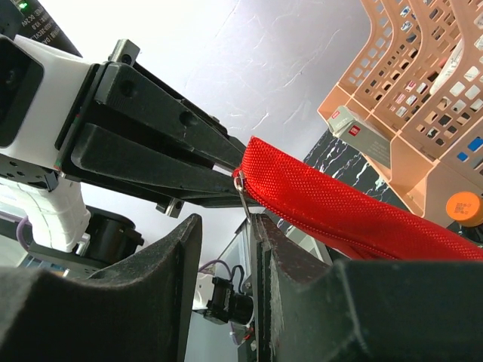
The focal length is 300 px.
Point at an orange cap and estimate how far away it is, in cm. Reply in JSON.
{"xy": [465, 205], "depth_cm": 26.2}
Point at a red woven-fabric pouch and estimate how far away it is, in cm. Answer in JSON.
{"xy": [361, 226], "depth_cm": 12.8}
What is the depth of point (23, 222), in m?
0.420
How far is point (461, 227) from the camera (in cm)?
28.3
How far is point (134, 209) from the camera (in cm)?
84.7
